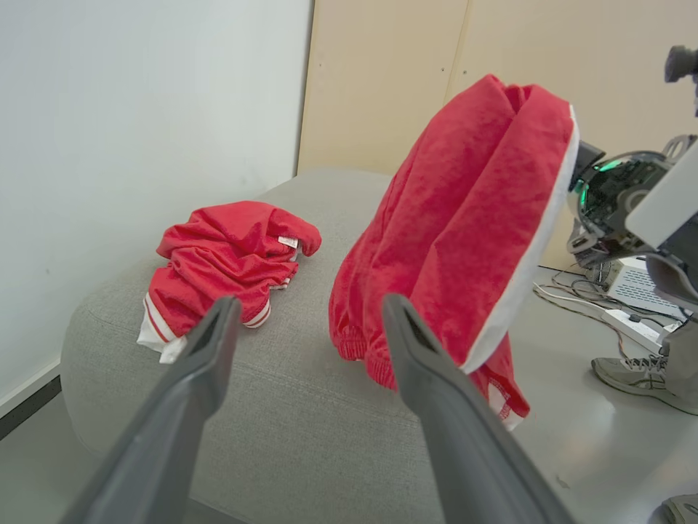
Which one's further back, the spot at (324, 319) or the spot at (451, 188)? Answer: The spot at (324, 319)
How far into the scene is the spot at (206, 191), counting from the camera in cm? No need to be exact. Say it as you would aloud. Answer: Ninety-eight centimetres
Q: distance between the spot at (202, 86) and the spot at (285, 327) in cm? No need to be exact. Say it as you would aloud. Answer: Seventy-five centimetres
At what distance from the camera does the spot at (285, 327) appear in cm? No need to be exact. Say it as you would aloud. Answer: Forty centimetres
